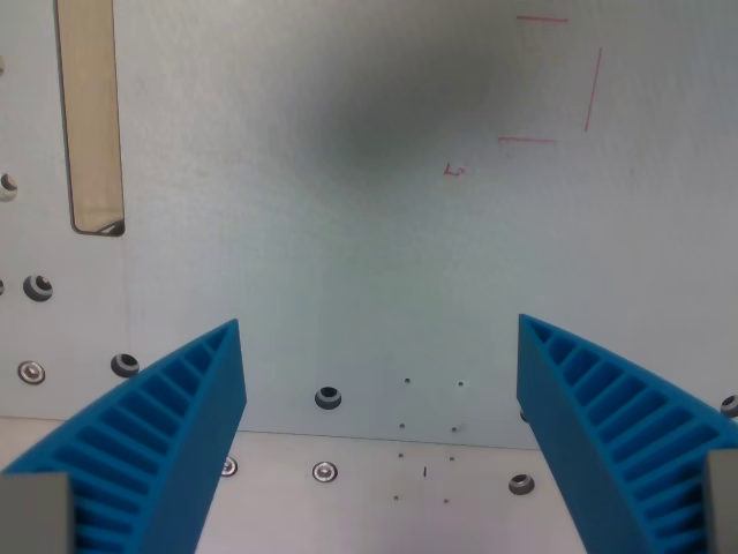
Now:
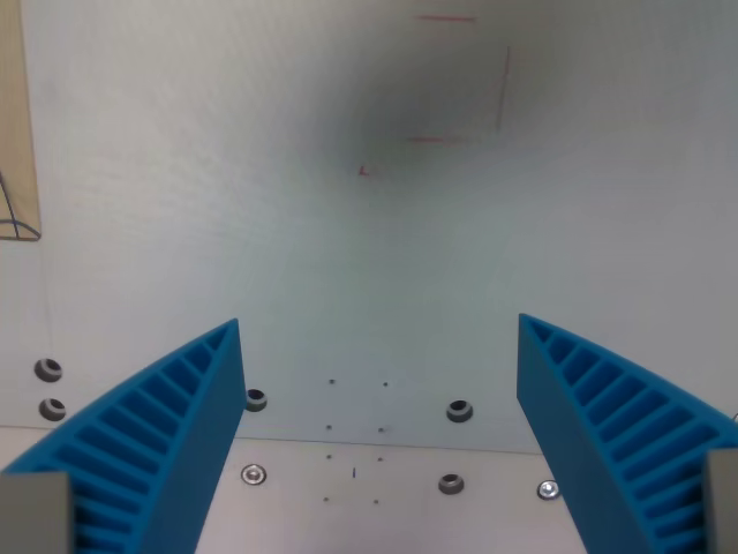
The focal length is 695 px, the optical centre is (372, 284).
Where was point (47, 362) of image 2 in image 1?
[123, 358]
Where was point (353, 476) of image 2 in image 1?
[424, 475]
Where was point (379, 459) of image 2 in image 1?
[451, 459]
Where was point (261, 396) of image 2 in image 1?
[334, 393]
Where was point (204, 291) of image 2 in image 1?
[283, 288]
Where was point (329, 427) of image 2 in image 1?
[402, 426]
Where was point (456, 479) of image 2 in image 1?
[525, 479]
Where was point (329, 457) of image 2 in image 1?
[400, 456]
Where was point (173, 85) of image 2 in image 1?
[263, 83]
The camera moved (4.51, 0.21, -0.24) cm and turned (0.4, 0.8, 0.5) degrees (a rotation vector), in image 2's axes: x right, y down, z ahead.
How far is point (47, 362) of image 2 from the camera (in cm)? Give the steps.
Match in image 1: (123, 358)
Lens distortion: small
Corrected for the turn = (123, 358) rotated by (-0.4, -0.8, -0.5) degrees = (112, 366)
Shift in x = 112 − 47 = 65 px
Pixels from centre = 112 − 372 = -260 px
Depth = (focal length × move right − pixels from centre × move ahead) ÷ shift = (695 × 4.51 − (-260) × (-0.24)) ÷ 65 = (3134.45 − 62.4) ÷ 65 = 3072.05 ÷ 65 = 47.3 cm
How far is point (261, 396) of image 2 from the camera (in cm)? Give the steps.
Match in image 1: (334, 393)
Lens distortion: small
Corrected for the turn = (334, 393) rotated by (-0.4, -0.8, -0.5) degrees = (325, 398)
Shift in x = 325 − 261 = 64 px
Pixels from centre = 325 − 372 = -47 px
Depth = (focal length × move right − pixels from centre × move ahead) ÷ shift = (695 × 4.51 − (-47) × (-0.24)) ÷ 64 = (3134.45 − 11.28) ÷ 64 = 3123.17 ÷ 64 = 48.8 cm
